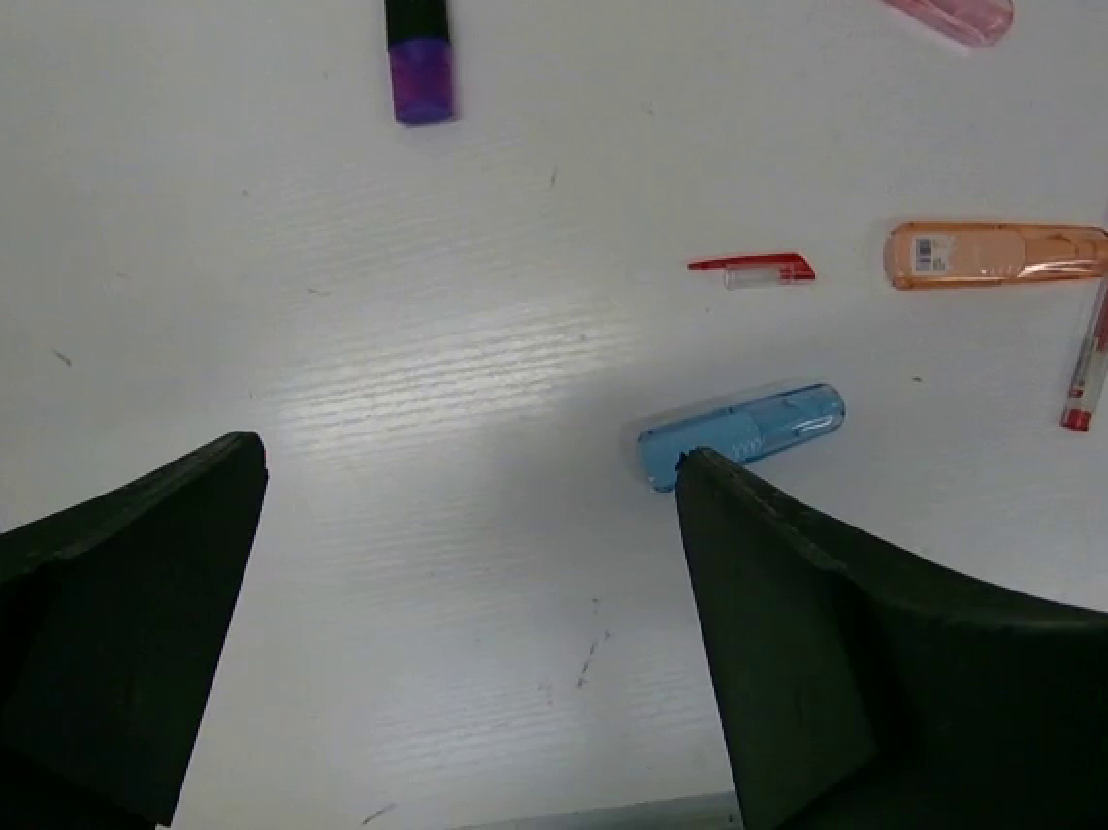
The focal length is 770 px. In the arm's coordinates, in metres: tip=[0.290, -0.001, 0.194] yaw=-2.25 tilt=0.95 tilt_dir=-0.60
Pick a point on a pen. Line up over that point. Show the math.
Pen: at (416, 16)
Spot straight below the gripper: (531, 438)
Error right in the picture ≈ -0.048 m
Error up in the picture ≈ 0.181 m
Picture right, in the arm's axes = (cos(yaw), sin(yaw)) = (cos(-2.25), sin(-2.25)) = (-0.628, -0.778)
Picture up, in the arm's axes = (-sin(yaw), cos(yaw)) = (0.778, -0.628)
Move = error right * picture right + error up * picture up = -0.048 * (-0.628, -0.778) + 0.181 * (0.778, -0.628) = (0.171, -0.076) m
Target = tip + move = (0.290, -0.001) + (0.171, -0.076) = (0.461, -0.077) m
Distance to move = sqrt(0.171^2 + (-0.076)^2) = 0.187 m
Lined up before the move (within 0.02 m)? 0.187 >= 0.02, so no
